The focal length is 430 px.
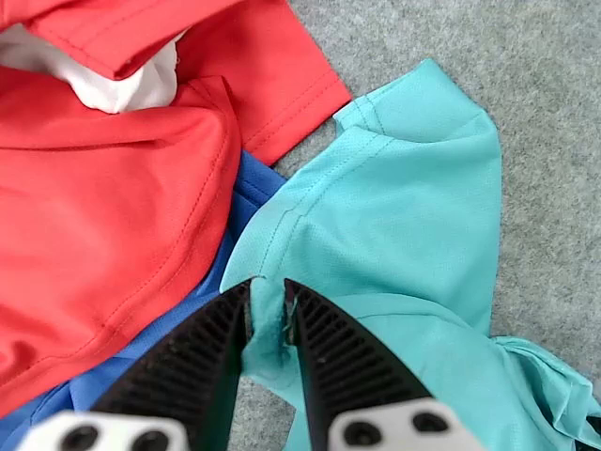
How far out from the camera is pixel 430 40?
0.720 feet

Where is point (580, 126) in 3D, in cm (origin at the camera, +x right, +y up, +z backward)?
(16.1, 5.2, -23.6)

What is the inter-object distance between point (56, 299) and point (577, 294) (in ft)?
0.94

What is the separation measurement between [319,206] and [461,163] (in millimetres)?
75

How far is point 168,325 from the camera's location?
0.21 metres

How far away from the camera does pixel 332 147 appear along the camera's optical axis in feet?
0.66

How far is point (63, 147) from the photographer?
6.53 inches

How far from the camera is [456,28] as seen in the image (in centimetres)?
21.9

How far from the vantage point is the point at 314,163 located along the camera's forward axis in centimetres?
19.8

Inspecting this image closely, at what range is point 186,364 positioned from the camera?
0.09m

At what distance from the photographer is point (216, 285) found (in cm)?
20.5

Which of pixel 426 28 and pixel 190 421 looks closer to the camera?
pixel 190 421

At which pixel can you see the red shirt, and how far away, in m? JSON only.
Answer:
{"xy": [114, 216], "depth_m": 0.171}

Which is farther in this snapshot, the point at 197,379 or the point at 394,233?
the point at 394,233

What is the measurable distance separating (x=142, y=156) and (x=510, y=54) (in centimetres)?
19.3

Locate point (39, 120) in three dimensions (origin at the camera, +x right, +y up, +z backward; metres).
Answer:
(-0.094, 0.037, -0.161)

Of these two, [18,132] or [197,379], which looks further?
[18,132]

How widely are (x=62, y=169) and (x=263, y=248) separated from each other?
8.4 centimetres
